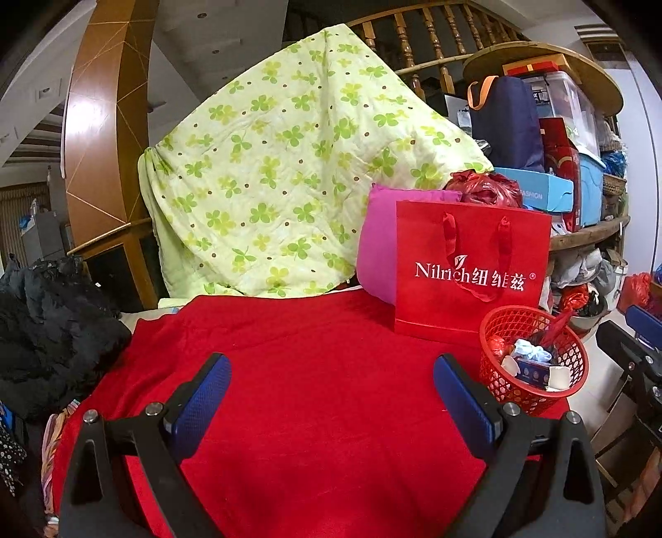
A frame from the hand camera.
For this image, determine the depth of the spot at (383,83).
a. 54.1 cm
b. 124.2 cm
c. 188.1 cm
d. 82.0 cm
-> d
Quick check: how far is the spot at (413,312) from the spot at (355,72)?
a. 105.6 cm
b. 71.5 cm
-> a
Which is at a greater distance from the camera, the spot at (454,166) or the spot at (477,306)?
a. the spot at (477,306)
b. the spot at (454,166)
-> b
farther from camera: the spot at (389,206) or the spot at (413,312)?
a. the spot at (413,312)
b. the spot at (389,206)
-> b
